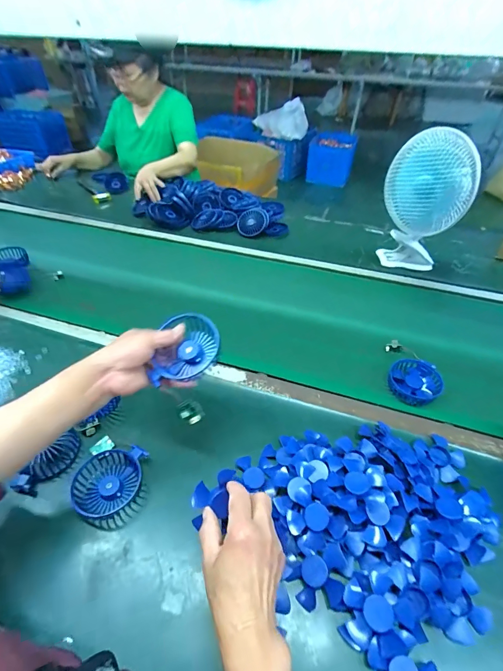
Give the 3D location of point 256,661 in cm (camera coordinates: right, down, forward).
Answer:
(0.4, 25.7, 26.9)

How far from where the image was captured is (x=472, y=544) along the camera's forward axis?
430 millimetres

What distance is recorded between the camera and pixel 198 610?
0.389 meters

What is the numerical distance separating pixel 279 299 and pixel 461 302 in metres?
0.428

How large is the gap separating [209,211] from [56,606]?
944 millimetres

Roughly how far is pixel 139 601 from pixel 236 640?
0.600 ft

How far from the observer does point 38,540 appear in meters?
0.431

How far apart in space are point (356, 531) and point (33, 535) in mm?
410

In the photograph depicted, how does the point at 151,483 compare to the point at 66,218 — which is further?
the point at 66,218

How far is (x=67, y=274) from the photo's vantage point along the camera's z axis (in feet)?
2.812

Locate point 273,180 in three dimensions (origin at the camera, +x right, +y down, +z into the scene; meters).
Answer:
(0.112, -0.808, 1.772)

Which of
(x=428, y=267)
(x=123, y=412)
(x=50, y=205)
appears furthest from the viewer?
(x=50, y=205)

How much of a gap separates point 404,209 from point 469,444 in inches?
20.81

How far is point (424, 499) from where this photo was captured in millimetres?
451

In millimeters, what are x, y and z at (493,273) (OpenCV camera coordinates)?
(645, -165, 909)

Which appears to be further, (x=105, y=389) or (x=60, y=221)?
(x=60, y=221)

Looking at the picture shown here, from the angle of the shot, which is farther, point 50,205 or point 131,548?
point 50,205

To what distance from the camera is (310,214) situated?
116.1 centimetres

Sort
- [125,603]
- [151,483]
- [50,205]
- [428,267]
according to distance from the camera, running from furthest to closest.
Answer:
[50,205], [428,267], [151,483], [125,603]

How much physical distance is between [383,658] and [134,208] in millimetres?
1148

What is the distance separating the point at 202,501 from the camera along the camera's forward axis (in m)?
0.381

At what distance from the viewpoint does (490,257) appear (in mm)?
958

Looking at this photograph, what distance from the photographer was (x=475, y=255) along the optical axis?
95.8 centimetres
